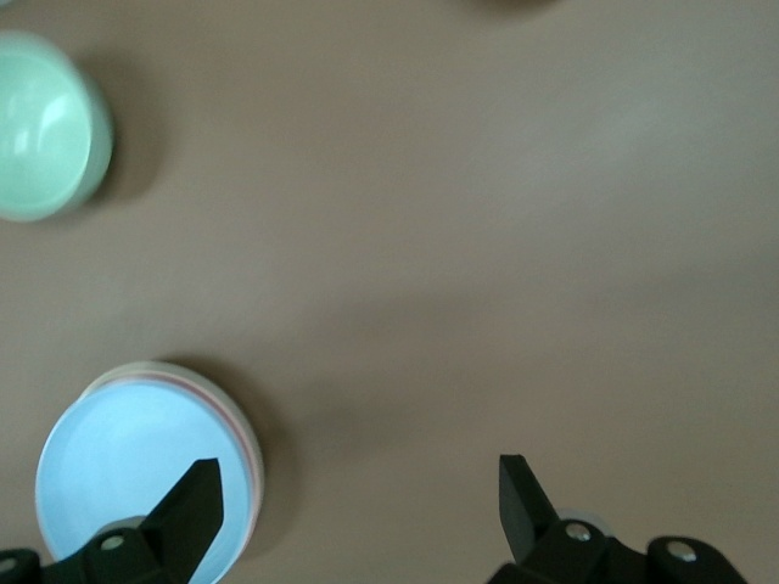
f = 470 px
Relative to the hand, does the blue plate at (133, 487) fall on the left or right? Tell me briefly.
From what I can see, left.
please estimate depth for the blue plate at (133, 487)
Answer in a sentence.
It's 16.4 inches away.
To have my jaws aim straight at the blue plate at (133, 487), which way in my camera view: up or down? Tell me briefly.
In the picture, down.
